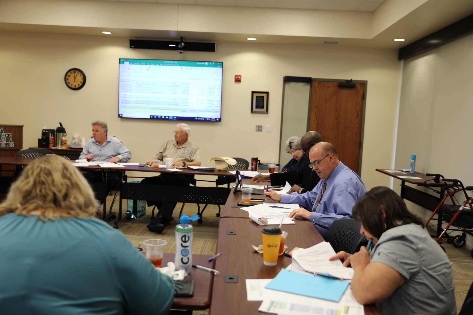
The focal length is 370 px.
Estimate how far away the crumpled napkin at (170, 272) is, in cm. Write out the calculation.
Edge pixels: (157, 268), (187, 275)
Actual size ≈ 11.5 cm
Size in the image = sqrt((187 - 157)^2 + (275 - 268)^2) = 31 px
Depth = focal length * actual size / size in the image = 370 * 11.5 / 31 = 137.3 cm
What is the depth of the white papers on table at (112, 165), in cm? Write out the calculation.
Edge pixels: (97, 164), (124, 165)
Actual size ≈ 34.1 cm
Size in the image = sqrt((124 - 97)^2 + (165 - 164)^2) = 27 px
Depth = focal length * actual size / size in the image = 370 * 34.1 / 27 = 467.3 cm
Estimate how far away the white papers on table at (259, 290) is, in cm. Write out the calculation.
Edge pixels: (245, 280), (271, 280)
Actual size ≈ 9.4 cm
Size in the image = 271 - 245 = 26 px
Depth = focal length * actual size / size in the image = 370 * 9.4 / 26 = 133.8 cm
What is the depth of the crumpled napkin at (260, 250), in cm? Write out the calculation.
Edge pixels: (252, 248), (287, 248)
Actual size ≈ 16.3 cm
Size in the image = 287 - 252 = 35 px
Depth = focal length * actual size / size in the image = 370 * 16.3 / 35 = 172.3 cm
